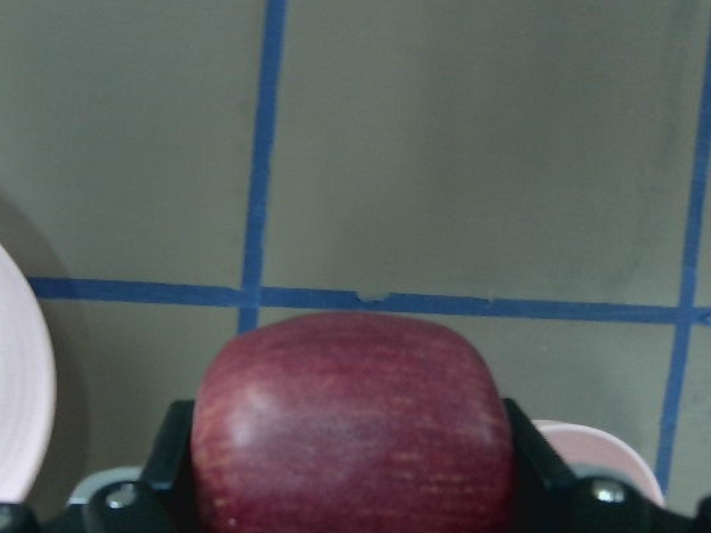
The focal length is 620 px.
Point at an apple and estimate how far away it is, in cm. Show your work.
Location: (352, 449)
Edges: (192, 457), (512, 457)
Apparent size = 512 - 192 = 320 px
Actual size ≈ 6.7 cm
Distance from the camera = focal length · actual size / apparent size = 620 · 6.7 / 320 = 13.0 cm
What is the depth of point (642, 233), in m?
0.338
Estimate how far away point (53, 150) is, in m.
0.285
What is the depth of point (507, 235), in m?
0.326
